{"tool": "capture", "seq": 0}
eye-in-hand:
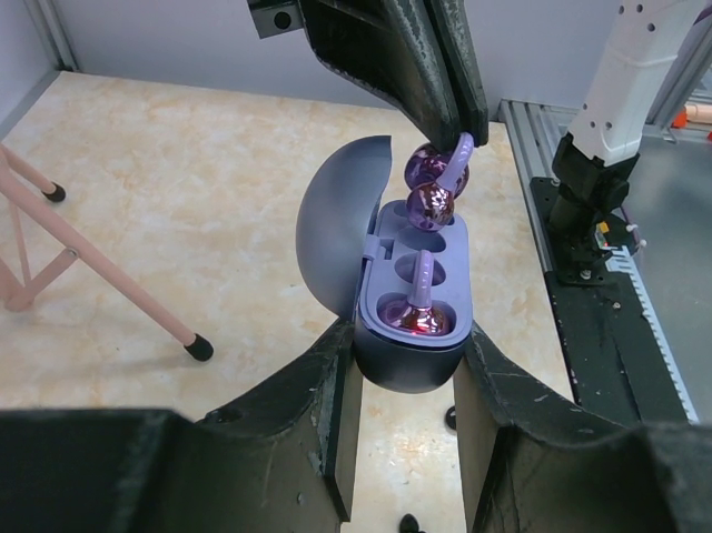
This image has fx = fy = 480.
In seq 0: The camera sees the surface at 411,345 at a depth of ten centimetres.
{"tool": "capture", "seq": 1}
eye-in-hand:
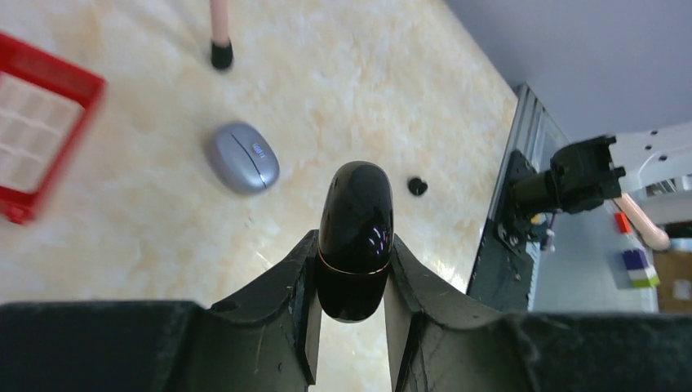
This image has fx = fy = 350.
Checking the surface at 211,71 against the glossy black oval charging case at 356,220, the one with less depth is the glossy black oval charging case at 356,220.
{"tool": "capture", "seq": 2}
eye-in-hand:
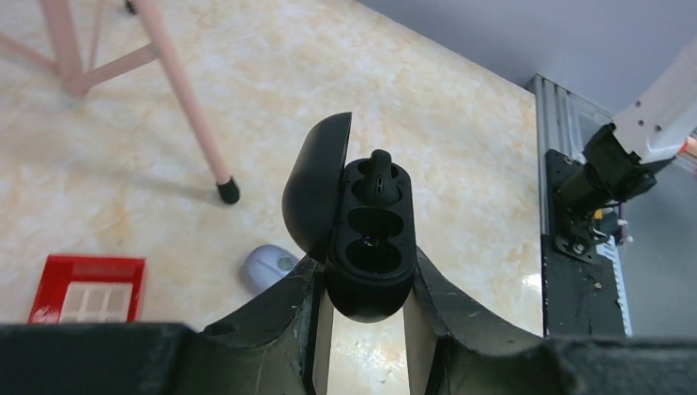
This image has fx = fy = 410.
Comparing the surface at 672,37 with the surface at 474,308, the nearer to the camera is the surface at 474,308.
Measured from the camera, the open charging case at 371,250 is eleven centimetres away.
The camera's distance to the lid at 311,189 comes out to ten centimetres.
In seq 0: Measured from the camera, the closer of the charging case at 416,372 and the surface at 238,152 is the charging case at 416,372.
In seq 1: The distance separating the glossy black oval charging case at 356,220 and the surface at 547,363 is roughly eight centimetres.
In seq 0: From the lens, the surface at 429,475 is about forty-three centimetres away.
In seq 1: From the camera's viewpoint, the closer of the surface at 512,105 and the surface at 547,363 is the surface at 547,363.
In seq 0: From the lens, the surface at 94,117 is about seventy-two centimetres away.
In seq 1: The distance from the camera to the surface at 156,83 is twenty-nine centimetres.
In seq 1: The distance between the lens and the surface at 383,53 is forty-eight centimetres.
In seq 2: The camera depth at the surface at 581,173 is fifty-four centimetres.
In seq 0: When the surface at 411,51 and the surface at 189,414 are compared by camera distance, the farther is the surface at 189,414.
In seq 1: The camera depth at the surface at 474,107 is fifty-nine centimetres.
